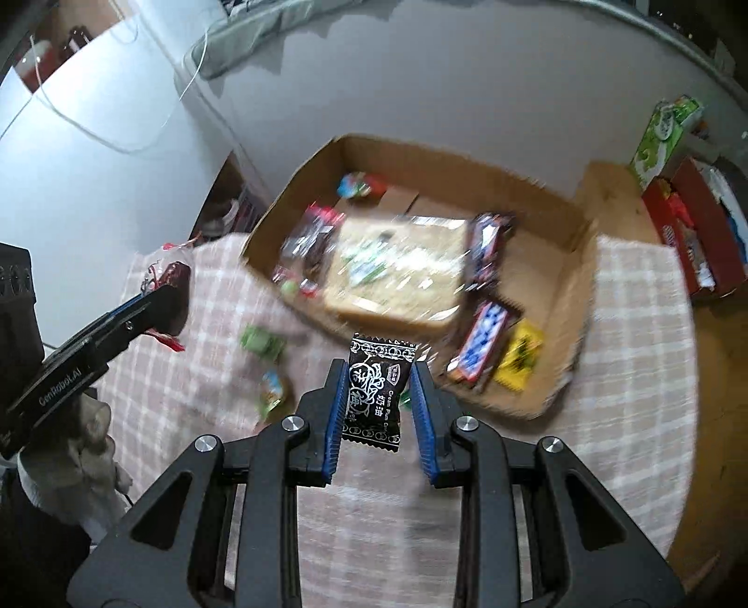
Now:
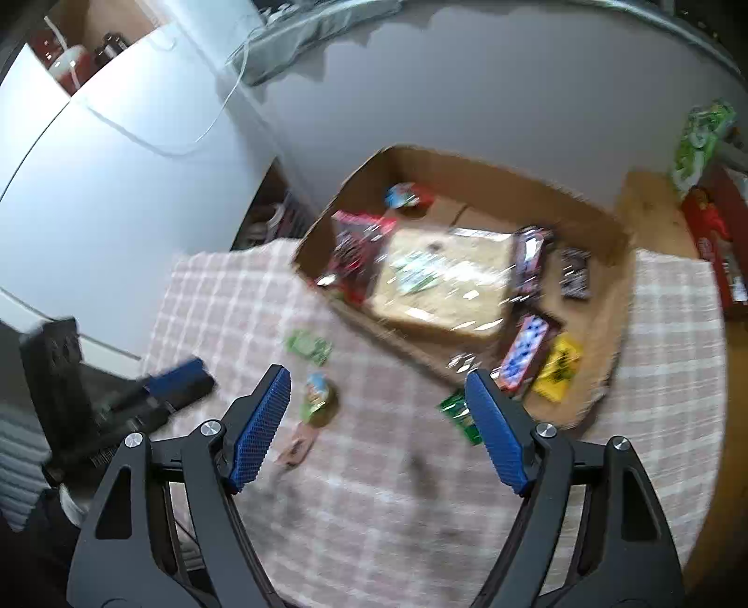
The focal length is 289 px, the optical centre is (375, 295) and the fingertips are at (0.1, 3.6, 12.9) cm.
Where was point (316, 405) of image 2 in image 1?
[272, 404]
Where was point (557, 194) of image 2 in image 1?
[514, 181]
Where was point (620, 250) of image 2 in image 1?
[581, 236]
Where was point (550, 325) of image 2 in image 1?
[509, 313]
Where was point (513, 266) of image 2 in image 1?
[467, 252]
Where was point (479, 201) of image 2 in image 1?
[434, 189]
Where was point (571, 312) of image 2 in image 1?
[531, 298]
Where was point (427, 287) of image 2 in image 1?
[379, 277]
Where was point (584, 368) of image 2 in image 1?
[547, 355]
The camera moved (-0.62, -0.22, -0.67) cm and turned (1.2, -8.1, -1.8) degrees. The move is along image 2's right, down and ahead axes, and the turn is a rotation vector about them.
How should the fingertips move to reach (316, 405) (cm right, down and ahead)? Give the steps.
Match in image 1: (272, 404)
Lens distortion: too large to triangulate
Depth by eye ≈ 22.9 cm
Right of the camera ≈ -5.0 cm
Down from the camera ≈ 9.3 cm
From the fingertips = (right, down, depth) − fingertips = (-5.0, 9.3, 22.9) − (0.1, 3.6, 12.9) = (-5.1, 5.7, 10.0) cm
Between the fingers? no
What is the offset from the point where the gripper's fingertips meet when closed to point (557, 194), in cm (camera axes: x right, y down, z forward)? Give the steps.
Match in image 1: (514, 181)
Lens distortion: too large to triangulate
Depth by eye ≈ 19.5 cm
Right of the camera ≈ 15.1 cm
Down from the camera ≈ -8.4 cm
From the fingertips = (right, down, depth) − fingertips = (15.1, -8.4, 19.5) − (0.1, 3.6, 12.9) = (15.0, -12.0, 6.6) cm
Between the fingers? no
